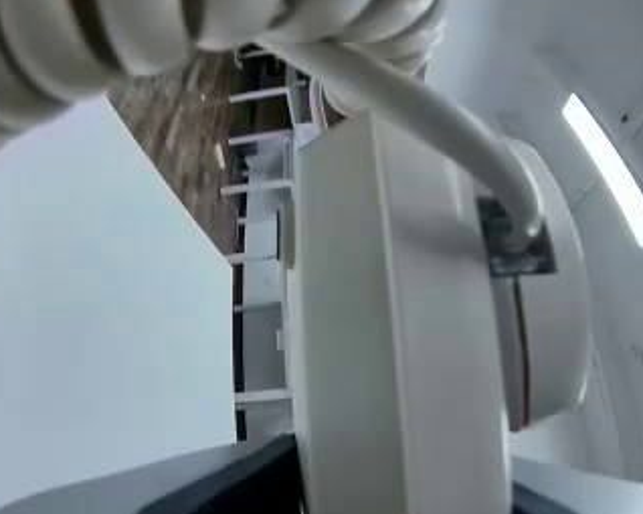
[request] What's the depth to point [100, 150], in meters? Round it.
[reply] Around 0.35 m.
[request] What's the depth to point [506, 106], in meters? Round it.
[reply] Around 3.00 m.
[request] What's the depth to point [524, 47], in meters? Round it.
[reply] Around 2.35 m.
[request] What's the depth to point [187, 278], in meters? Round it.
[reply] Around 0.56 m.
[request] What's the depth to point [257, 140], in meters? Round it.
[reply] Around 3.20 m.
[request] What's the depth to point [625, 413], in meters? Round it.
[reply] Around 1.54 m.
